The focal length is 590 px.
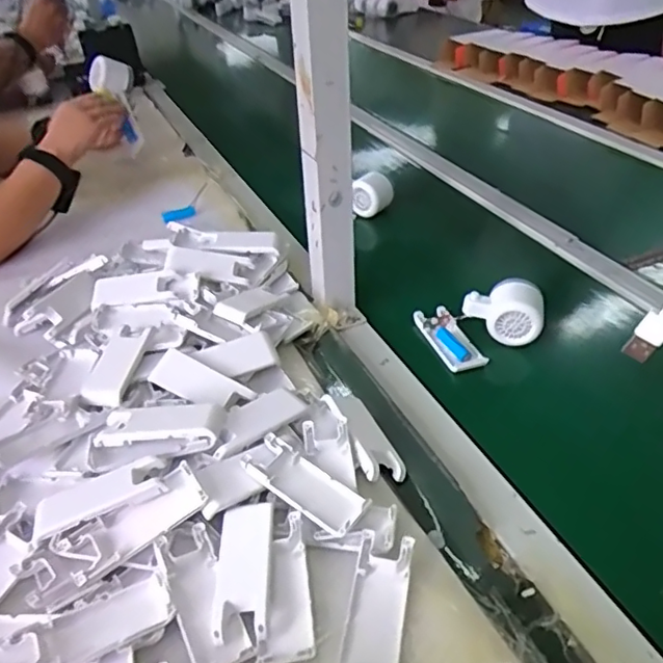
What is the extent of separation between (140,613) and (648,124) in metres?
1.150

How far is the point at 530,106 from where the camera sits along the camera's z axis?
4.393 feet

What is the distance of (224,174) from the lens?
1042mm

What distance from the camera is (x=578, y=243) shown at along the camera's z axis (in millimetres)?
805

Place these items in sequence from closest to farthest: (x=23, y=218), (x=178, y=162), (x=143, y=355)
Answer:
(x=143, y=355) < (x=23, y=218) < (x=178, y=162)

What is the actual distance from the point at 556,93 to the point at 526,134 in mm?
877

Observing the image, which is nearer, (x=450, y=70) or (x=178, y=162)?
(x=178, y=162)

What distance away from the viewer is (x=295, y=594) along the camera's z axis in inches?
16.31

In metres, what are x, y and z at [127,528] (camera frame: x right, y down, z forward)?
(-0.155, 0.149, 0.447)

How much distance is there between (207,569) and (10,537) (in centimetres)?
15.7

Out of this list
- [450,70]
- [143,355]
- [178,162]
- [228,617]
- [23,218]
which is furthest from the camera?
[450,70]

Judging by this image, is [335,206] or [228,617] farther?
[335,206]

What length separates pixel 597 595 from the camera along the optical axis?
0.424 m

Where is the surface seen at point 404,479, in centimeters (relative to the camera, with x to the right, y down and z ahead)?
(6.2, 12.6, 50.0)

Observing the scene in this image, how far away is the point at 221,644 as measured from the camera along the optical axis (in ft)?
1.274

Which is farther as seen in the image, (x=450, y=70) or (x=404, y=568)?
(x=450, y=70)

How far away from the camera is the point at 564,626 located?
405mm

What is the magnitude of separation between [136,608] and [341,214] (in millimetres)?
410

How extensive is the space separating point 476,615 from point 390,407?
20.4 cm

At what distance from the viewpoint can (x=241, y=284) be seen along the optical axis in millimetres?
693

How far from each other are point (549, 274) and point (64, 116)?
4.523 ft

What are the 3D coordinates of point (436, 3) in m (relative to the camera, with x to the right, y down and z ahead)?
(0.423, -1.315, 2.365)

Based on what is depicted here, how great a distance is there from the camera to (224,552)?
43.2 cm
